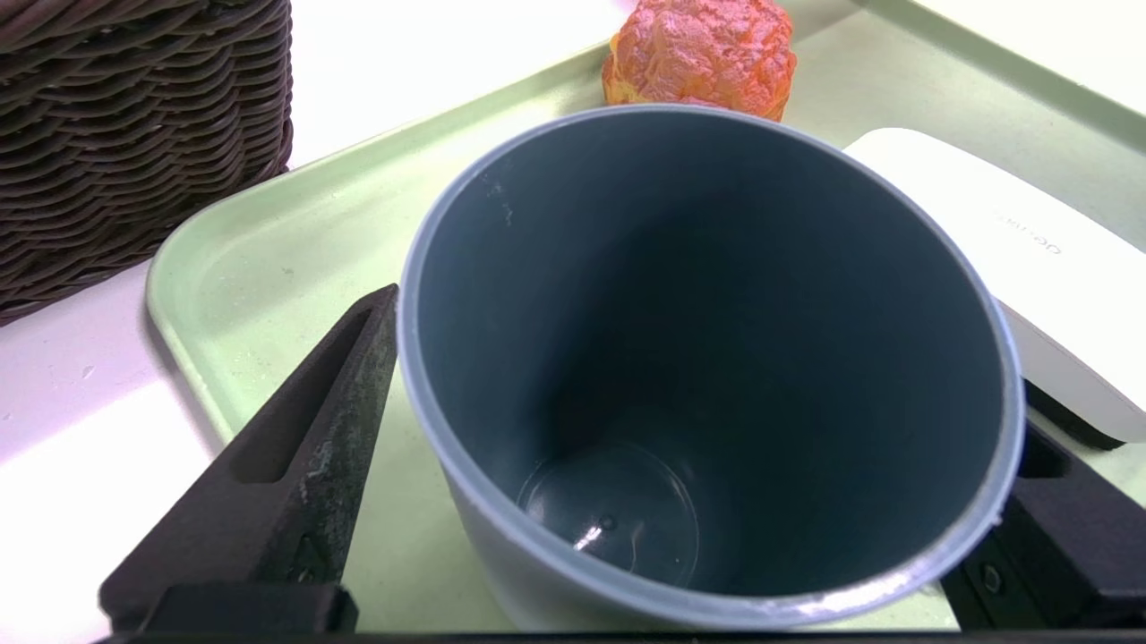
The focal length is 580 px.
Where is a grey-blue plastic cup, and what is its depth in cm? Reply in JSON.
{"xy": [710, 365], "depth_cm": 12.5}
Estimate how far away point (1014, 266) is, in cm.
17.5
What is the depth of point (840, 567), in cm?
8.0
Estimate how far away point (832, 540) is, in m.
0.090
